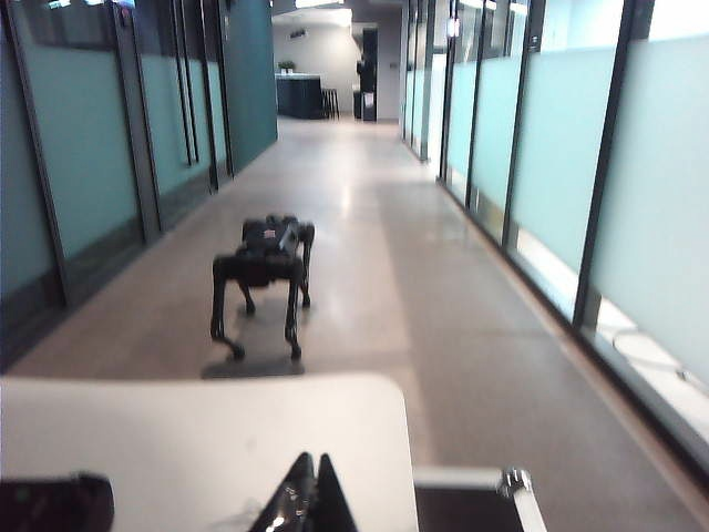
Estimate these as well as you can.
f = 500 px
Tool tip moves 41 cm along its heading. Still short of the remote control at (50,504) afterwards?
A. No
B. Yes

A

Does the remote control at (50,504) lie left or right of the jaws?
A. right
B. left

B

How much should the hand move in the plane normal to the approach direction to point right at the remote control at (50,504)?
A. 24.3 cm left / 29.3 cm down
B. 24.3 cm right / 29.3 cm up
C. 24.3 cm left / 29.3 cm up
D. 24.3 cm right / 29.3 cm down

A

